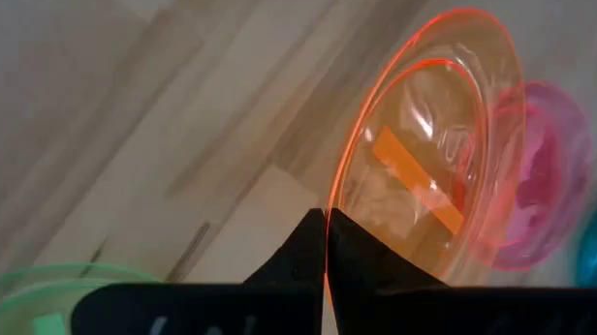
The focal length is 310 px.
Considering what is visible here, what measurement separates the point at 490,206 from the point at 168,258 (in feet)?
0.830

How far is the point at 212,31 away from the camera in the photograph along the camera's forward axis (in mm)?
174

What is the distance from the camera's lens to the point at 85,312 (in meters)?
0.034

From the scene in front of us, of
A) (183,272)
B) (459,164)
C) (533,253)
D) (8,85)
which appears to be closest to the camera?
(8,85)

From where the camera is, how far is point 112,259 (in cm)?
16.8

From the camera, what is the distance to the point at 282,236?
202 mm

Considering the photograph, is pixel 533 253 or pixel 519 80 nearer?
pixel 519 80

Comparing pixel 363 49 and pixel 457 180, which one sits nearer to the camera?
pixel 363 49

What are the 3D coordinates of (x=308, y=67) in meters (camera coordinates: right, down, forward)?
(0.006, -0.062, 0.195)

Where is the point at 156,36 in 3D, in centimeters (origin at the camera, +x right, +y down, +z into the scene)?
(-7.4, -6.9, 16.4)

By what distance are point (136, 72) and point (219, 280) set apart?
0.417 feet

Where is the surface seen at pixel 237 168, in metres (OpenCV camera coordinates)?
(-0.036, 0.001, 0.187)

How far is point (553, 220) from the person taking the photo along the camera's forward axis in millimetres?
293

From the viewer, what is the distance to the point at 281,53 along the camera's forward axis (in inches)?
7.41

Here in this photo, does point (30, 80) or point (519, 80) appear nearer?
point (30, 80)

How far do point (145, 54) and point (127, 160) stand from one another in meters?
0.056

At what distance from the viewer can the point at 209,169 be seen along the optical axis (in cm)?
18.1

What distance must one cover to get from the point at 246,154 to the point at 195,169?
3.1 centimetres

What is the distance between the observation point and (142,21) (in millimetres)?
161

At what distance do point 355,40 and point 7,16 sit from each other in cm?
18.0

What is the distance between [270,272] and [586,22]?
376 millimetres

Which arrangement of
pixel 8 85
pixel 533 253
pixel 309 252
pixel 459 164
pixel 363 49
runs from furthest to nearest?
pixel 533 253 → pixel 459 164 → pixel 363 49 → pixel 8 85 → pixel 309 252

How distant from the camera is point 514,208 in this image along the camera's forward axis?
27.4 cm
